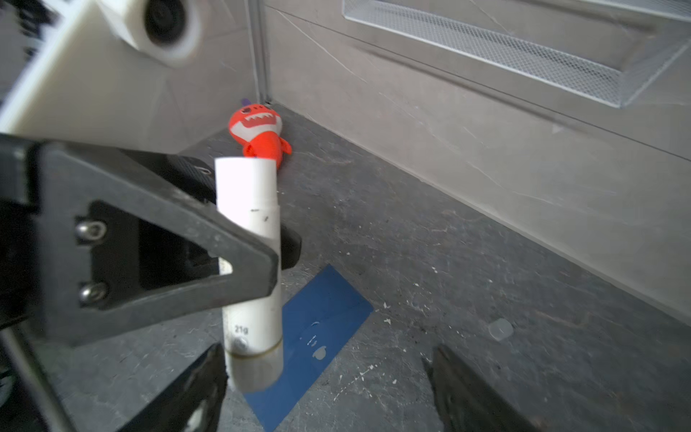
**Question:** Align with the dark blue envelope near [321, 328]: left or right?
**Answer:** Left

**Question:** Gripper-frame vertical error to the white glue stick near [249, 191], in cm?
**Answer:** Up 5.5 cm

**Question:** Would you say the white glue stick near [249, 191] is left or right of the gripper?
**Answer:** Left

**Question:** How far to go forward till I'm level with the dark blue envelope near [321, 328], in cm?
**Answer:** 20.7 cm

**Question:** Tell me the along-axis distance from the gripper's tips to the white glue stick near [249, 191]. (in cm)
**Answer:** 2.4 cm

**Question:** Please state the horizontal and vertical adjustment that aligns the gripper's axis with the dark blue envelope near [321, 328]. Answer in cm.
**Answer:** Left 1.1 cm / down 23.5 cm

